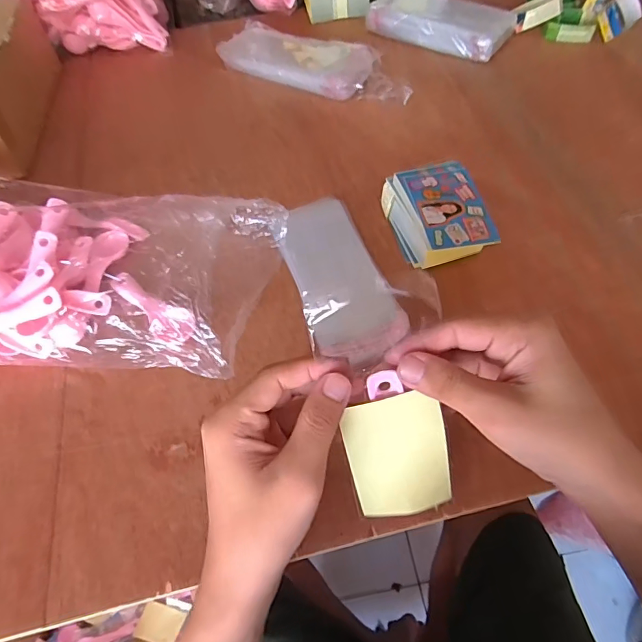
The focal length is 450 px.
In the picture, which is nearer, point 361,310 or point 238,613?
point 238,613

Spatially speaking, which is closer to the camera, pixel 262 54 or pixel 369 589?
pixel 262 54

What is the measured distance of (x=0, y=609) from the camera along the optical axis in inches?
11.89

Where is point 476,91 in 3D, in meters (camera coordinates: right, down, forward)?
(0.210, -0.308, 0.609)

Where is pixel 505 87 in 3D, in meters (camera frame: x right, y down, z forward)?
(0.248, -0.314, 0.608)

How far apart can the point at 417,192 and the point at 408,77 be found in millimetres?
311

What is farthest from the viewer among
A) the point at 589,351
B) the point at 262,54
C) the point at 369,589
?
the point at 369,589

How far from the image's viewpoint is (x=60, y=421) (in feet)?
1.23

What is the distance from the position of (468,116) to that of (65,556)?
2.035 feet

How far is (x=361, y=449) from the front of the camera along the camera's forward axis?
0.917 ft

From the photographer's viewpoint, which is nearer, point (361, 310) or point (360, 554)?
point (361, 310)

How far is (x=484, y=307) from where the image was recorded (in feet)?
1.36

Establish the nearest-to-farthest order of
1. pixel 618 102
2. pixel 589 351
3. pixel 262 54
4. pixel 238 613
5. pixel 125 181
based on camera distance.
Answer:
pixel 238 613 → pixel 589 351 → pixel 125 181 → pixel 618 102 → pixel 262 54

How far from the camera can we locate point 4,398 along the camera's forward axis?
0.39 metres

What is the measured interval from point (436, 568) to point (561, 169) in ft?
2.12

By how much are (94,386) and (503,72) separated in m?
0.65

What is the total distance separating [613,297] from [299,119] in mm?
424

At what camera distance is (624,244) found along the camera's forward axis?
0.45 m

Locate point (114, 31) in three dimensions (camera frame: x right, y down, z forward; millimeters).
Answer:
(-326, -457, 714)

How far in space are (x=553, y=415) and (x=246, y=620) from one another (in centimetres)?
18.7

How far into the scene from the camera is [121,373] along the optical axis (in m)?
0.40

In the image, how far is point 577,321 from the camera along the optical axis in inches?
15.99

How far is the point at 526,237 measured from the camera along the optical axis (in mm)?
464
